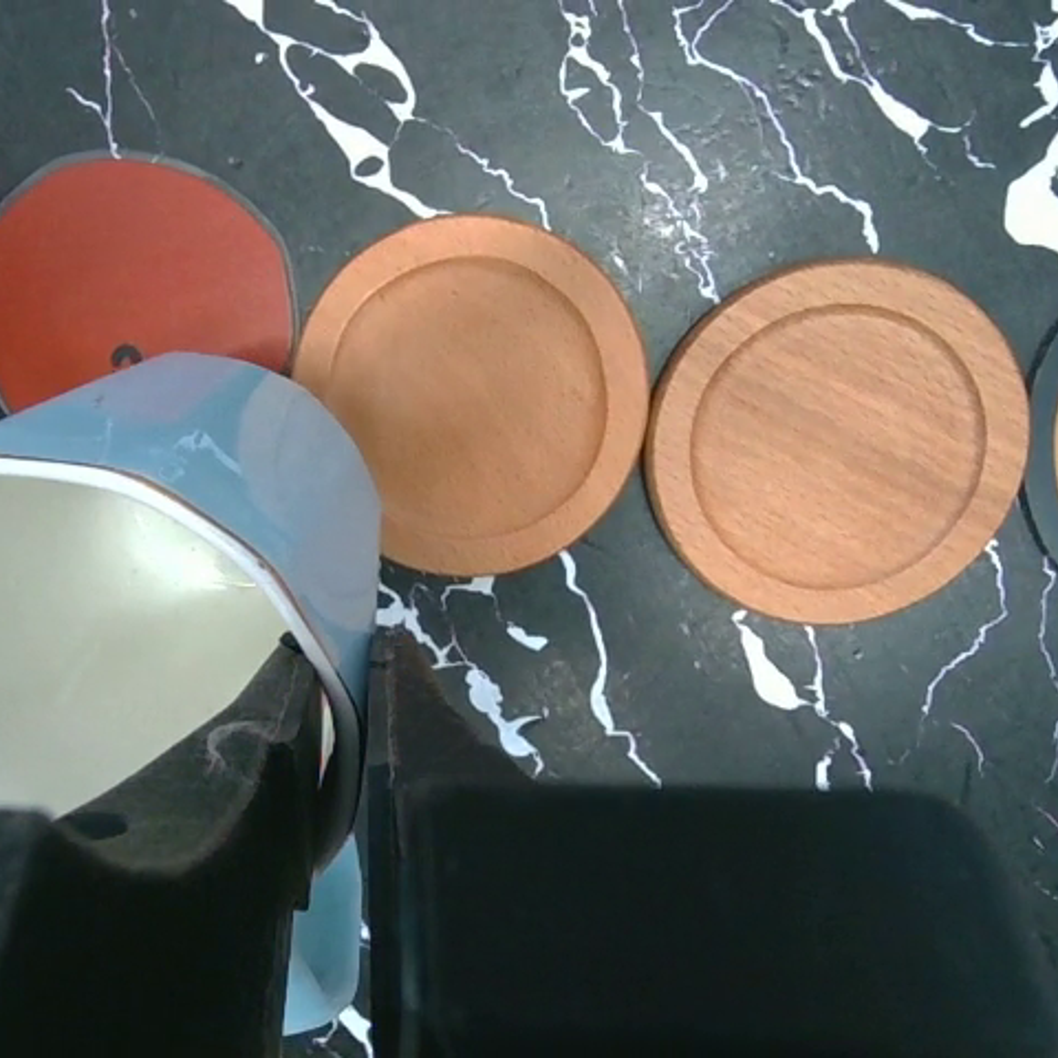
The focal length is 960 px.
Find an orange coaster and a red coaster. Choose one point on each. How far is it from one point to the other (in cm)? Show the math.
Orange coaster: pixel (468, 353), depth ~ 23.8 cm
Red coaster: pixel (131, 270), depth ~ 24.6 cm
Gap in the image plane ~ 8.9 cm
Depth gap = 24.6 - 23.8 = 0.8 cm
Total distance = sqrt(gap in the image plane**2 + depth gap**2) = sqrt(8.9**2 + 0.8**2) = 8.9 cm
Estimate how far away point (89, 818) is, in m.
0.07
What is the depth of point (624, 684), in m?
0.26
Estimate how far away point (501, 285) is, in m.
0.23
